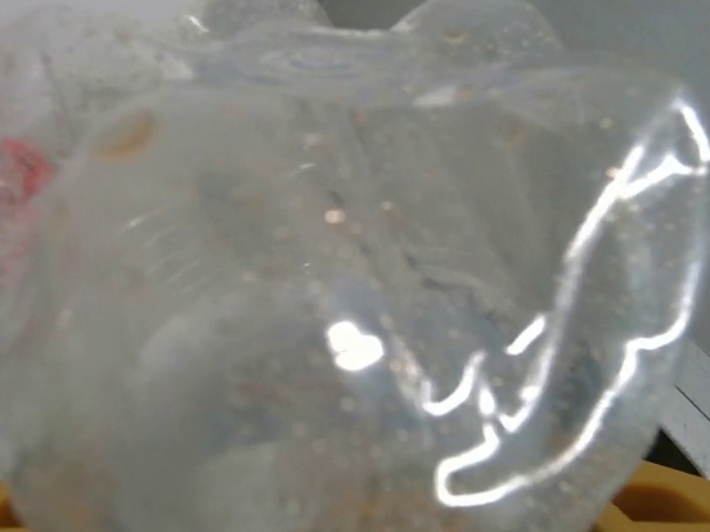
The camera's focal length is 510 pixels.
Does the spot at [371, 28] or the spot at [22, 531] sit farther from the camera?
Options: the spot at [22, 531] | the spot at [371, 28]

the spot at [371, 28]

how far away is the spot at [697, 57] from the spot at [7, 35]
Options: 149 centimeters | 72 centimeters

72 centimeters

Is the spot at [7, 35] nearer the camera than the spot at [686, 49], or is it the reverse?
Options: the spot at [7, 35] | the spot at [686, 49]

the spot at [7, 35]

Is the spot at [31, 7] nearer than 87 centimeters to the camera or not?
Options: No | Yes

Yes

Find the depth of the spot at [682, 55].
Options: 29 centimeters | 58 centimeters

58 centimeters

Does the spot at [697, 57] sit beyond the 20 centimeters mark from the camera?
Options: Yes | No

Yes

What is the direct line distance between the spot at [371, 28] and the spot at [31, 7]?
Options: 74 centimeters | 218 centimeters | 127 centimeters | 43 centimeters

43 centimeters

